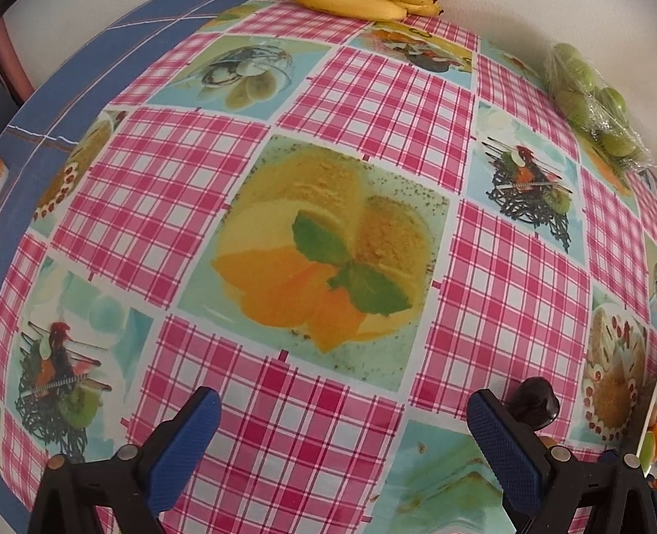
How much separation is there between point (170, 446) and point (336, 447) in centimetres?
7.6

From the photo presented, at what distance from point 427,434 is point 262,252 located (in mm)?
118

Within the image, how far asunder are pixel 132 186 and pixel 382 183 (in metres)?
0.151

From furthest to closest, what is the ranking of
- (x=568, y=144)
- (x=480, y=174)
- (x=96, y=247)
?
(x=568, y=144) > (x=480, y=174) > (x=96, y=247)

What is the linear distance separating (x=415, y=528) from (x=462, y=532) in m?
0.031

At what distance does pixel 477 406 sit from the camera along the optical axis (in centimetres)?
9.0

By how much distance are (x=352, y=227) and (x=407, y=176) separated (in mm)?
49

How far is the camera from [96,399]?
0.107m

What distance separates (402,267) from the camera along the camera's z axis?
0.474 ft

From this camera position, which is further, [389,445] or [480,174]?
[480,174]

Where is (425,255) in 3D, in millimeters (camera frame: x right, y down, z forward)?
(50, -7, 148)

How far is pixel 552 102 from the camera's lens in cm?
23.3

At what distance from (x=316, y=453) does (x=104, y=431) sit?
0.368ft

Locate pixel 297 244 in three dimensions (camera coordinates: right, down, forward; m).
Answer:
(-0.015, -0.011, 0.144)

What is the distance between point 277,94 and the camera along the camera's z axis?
0.593ft

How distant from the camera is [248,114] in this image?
0.565ft

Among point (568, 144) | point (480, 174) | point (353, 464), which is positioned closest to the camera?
point (353, 464)

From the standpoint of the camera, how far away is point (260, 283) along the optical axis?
13.6 centimetres

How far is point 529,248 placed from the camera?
0.512 ft

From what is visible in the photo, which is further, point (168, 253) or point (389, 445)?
point (168, 253)

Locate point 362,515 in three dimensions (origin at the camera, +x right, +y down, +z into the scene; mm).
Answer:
(15, 115, 101)

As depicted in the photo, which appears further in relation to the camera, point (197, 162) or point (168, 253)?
point (197, 162)

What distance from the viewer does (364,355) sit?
0.129m
